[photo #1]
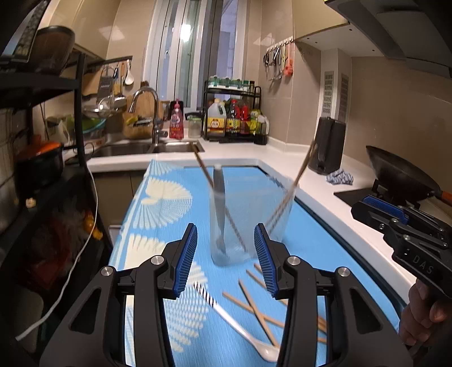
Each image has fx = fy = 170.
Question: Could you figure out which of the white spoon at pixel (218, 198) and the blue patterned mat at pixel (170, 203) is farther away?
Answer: The blue patterned mat.

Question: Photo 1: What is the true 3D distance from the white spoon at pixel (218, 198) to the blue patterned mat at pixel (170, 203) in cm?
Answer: Approx. 27.5 centimeters.

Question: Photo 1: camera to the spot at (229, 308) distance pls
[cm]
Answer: Approx. 21.8 centimeters.

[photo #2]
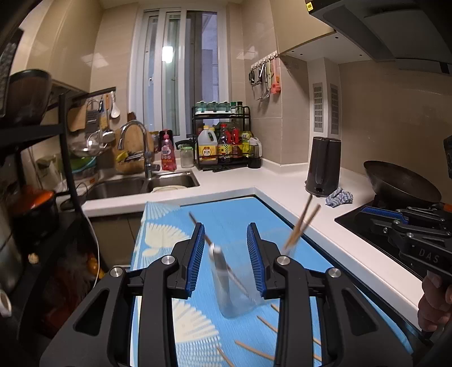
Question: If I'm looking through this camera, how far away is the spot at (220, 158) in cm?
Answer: Approx. 113.6 centimeters.

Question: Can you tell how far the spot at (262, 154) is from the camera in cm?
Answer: Approx. 112.4 centimeters.

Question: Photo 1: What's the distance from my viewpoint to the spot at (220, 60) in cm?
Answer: Approx. 114.1 centimeters.

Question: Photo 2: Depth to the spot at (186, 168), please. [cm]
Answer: Approx. 116.6 centimeters.

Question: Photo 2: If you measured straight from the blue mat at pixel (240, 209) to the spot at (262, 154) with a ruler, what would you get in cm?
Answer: Approx. 55.8 centimeters.

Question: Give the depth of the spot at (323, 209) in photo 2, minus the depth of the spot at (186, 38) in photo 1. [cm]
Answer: -43.7 centimeters.

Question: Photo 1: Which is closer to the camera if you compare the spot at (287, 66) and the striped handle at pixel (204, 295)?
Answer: The striped handle at pixel (204, 295).

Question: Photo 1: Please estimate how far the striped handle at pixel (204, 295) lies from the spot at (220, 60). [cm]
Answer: Approx. 147.5 centimeters.

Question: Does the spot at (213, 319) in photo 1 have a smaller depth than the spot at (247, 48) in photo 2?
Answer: Yep.

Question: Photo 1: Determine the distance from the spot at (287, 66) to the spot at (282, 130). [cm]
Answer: Approx. 39.5 centimeters.

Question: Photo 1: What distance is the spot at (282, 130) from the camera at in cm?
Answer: Approx. 95.8 centimeters.

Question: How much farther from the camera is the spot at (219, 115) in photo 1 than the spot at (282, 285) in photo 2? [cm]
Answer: 100.7 centimeters.

